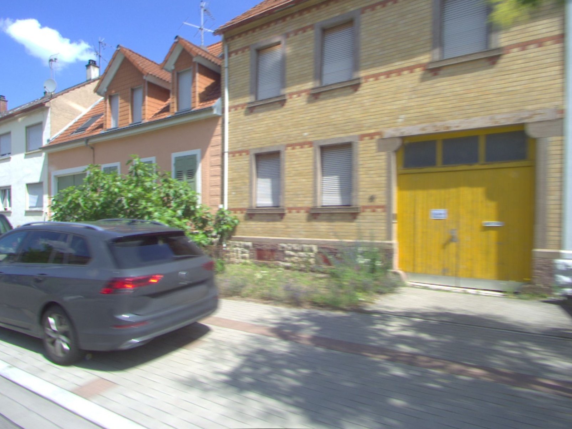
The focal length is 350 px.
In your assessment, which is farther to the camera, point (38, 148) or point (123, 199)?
point (38, 148)

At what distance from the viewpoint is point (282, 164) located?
9701 mm

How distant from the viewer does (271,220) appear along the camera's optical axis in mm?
9875

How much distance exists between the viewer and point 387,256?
8158 mm

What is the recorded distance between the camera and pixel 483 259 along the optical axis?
742 cm

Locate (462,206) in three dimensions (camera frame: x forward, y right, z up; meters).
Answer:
(7.63, 3.73, 0.16)

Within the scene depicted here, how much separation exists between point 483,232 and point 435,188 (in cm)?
129

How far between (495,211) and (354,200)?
2.89 meters

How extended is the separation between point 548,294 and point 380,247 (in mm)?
3109

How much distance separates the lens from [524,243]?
7096mm

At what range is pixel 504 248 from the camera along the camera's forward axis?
7252 mm

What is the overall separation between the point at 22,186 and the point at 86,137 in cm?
708

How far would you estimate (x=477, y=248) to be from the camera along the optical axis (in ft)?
24.5

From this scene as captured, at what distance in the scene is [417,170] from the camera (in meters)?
8.08

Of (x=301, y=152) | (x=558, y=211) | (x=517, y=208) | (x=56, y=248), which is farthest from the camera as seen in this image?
(x=301, y=152)

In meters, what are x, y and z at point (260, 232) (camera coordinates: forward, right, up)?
(10.07, -0.73, -0.49)

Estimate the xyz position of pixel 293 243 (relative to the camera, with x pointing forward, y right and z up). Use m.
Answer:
(9.43, 0.19, -0.74)

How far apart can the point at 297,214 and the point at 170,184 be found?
12.8 ft

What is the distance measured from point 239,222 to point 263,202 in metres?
0.96

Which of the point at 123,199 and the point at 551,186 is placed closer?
the point at 551,186

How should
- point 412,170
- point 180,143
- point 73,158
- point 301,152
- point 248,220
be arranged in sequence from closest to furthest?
point 412,170
point 301,152
point 248,220
point 180,143
point 73,158

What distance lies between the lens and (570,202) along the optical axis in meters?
6.57

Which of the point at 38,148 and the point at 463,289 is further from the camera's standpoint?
the point at 38,148
